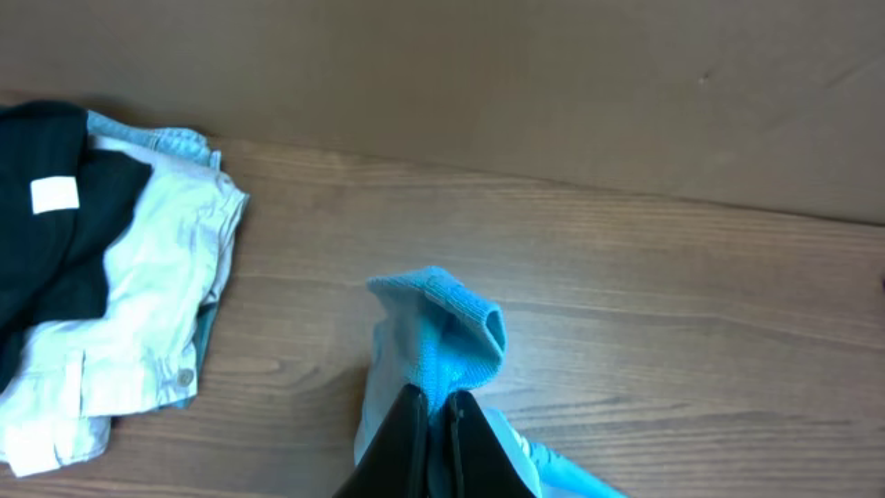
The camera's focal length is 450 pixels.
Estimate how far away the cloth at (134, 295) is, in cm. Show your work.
Actual size ≈ 27.7 cm
Endpoints: (73, 462), (184, 160)
Size in the image = √((184 − 73)² + (462 − 160)²) = 322 px
Depth = focal length × actual size ÷ size in the image = 450 × 27.7 ÷ 322 = 38.7 cm
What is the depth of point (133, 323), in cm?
37.8
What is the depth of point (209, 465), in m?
0.42
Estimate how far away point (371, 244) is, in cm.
51.8
